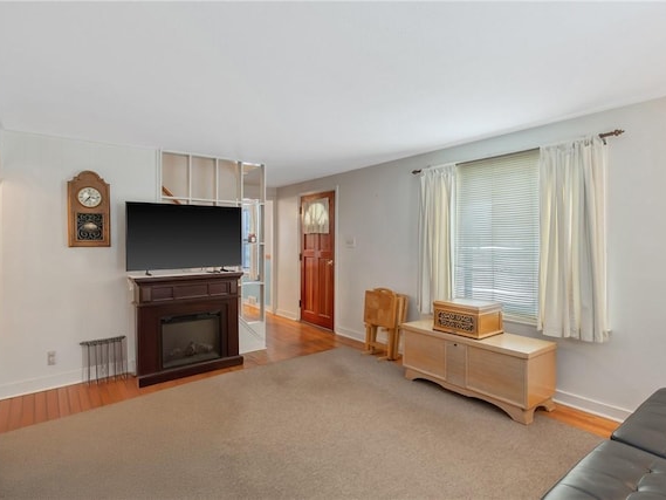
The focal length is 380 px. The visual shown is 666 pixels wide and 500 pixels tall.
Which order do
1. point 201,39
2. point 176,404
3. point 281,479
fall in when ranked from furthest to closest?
point 176,404
point 281,479
point 201,39

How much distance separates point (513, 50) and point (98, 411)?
3769 mm

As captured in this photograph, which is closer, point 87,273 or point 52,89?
point 52,89

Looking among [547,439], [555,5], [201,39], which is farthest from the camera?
[547,439]

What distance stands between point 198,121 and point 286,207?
3.53 meters

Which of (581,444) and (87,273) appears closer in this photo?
(581,444)

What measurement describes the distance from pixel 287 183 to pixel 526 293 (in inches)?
162

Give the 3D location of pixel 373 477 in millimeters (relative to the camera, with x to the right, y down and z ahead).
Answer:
(236, 1300, 2180)

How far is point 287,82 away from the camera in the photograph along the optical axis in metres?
2.32

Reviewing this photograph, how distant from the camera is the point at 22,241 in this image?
3.43 metres

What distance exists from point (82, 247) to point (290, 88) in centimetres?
267

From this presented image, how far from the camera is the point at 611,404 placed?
2833 millimetres

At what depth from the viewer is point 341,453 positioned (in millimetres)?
2423

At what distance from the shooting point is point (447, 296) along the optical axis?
3.90m

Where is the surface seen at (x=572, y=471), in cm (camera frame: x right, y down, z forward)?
(93, 85, 145)

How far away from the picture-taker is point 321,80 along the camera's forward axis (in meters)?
2.29

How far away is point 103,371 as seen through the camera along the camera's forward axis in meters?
3.78

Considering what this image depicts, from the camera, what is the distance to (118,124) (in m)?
3.18

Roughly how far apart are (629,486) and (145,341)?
3.68 meters

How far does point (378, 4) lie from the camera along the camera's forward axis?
1.54 metres

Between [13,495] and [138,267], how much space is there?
2026 mm

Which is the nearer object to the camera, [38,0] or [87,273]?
[38,0]

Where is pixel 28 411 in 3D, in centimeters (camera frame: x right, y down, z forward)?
(-242, 129, 310)
